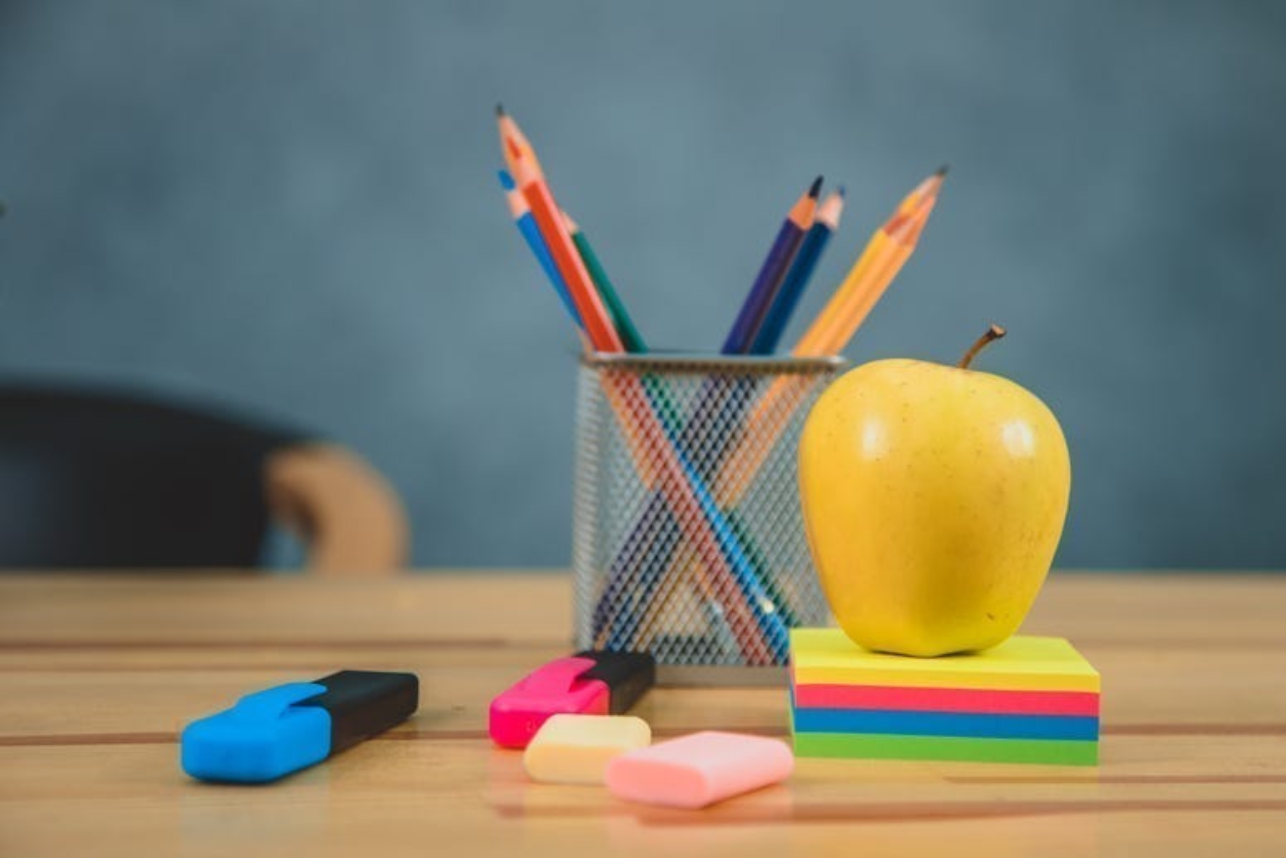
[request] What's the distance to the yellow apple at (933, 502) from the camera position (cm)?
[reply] approx. 62.2 centimetres
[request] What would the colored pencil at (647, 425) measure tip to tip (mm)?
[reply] approx. 184 millimetres
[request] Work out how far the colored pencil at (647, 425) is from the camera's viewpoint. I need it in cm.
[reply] approx. 71.4 centimetres
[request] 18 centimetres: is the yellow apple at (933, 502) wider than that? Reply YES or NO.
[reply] NO
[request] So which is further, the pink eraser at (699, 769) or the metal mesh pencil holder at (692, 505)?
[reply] the metal mesh pencil holder
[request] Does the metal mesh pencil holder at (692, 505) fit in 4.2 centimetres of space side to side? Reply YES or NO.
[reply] NO
